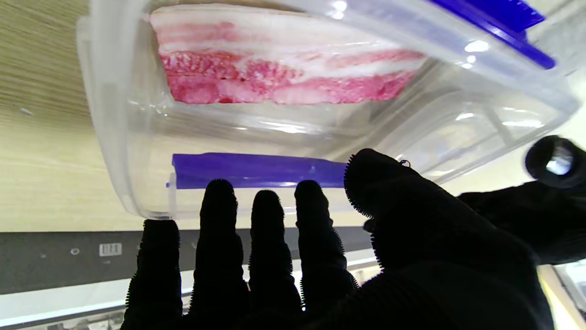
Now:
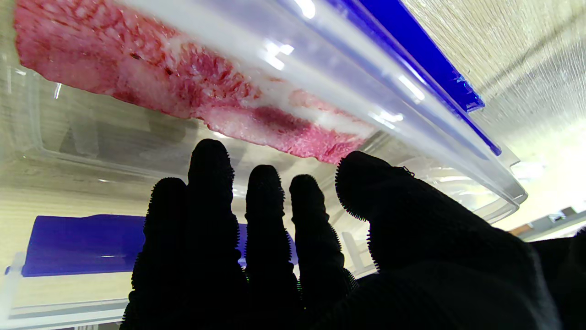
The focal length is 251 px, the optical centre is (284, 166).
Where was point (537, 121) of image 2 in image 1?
[572, 67]
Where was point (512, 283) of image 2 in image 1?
on the gripper
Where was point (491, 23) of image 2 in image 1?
out of view
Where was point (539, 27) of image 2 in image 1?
out of view
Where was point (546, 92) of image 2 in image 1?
out of view
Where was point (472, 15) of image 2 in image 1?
out of view
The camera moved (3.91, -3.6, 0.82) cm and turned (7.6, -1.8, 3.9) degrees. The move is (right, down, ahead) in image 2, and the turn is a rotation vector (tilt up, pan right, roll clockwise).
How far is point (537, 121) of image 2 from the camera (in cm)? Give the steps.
Match in image 1: (572, 67)
Lens distortion: too large to triangulate
Depth by eye ≈ 20.0 cm
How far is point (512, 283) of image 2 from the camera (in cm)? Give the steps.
Match in image 1: it moves with the camera, so can't triangulate
Depth by eye ≈ 5.2 cm
